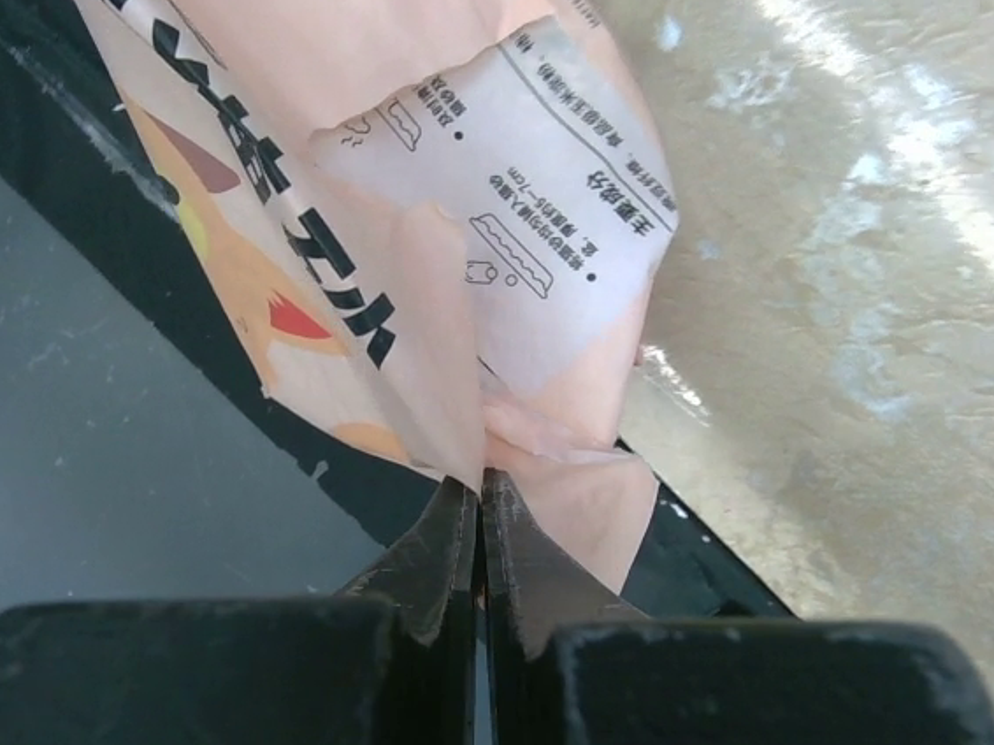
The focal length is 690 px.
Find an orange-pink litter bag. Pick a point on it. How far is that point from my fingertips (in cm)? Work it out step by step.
Where the fingertips would meet: pixel (481, 485), depth ~ 14.9 cm
Orange-pink litter bag: pixel (410, 162), depth ~ 14.9 cm
Forward = object depth - fingertip depth = 14.9 - 14.9 = 0.0 cm
Right of the fingertips ~ -1.5 cm
Down from the fingertips ~ -7.0 cm
Straight-line distance = sqrt(forward**2 + right**2 + down**2) = sqrt(0.0**2 + (-1.5)**2 + (-7.0)**2) = 7.2 cm
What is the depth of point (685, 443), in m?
0.267
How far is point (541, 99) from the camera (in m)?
0.151
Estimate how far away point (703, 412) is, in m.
0.261
